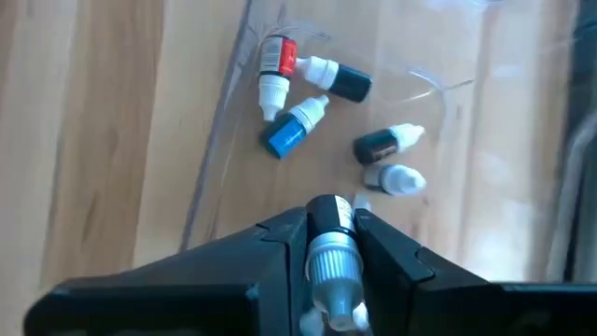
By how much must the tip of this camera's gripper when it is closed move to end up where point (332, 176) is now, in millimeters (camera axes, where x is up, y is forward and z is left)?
(14, 97, -9)

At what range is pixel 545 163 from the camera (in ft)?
0.842

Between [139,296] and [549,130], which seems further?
[549,130]

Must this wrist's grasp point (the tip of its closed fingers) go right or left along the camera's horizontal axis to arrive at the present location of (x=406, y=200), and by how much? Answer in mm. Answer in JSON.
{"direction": "right", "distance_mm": 64}

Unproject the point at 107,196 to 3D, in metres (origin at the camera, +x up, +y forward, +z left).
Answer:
(-0.015, 0.170, 0.110)

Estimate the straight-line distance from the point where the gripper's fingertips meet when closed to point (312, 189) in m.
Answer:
0.093

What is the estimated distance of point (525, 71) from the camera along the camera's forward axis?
0.816 feet

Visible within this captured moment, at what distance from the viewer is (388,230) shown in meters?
0.086

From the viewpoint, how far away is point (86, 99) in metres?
0.166

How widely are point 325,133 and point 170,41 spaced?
109 millimetres

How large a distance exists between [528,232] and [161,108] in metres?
0.296

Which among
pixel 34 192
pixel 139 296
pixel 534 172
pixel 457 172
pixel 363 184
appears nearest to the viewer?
pixel 139 296

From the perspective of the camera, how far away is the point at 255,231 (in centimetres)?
7.7

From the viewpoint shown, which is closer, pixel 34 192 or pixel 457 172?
pixel 34 192

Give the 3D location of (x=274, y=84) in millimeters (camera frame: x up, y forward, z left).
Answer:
(49, 176, 17)

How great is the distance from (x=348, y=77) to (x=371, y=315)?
146mm

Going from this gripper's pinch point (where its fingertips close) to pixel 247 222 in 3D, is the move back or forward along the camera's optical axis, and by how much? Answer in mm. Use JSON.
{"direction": "forward", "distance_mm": 82}

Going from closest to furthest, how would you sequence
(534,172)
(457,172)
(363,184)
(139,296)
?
(139,296) < (363,184) < (457,172) < (534,172)

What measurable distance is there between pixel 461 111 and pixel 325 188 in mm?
124

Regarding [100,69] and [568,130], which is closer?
[100,69]

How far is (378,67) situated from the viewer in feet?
0.700

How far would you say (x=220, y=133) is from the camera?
18.6 cm

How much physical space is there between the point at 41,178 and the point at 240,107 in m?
0.113

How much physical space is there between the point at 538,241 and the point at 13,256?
1.203 ft

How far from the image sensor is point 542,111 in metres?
0.254

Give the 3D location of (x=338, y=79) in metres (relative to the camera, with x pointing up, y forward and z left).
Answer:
(0.056, 0.191, -0.021)

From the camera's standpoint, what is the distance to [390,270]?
69 mm
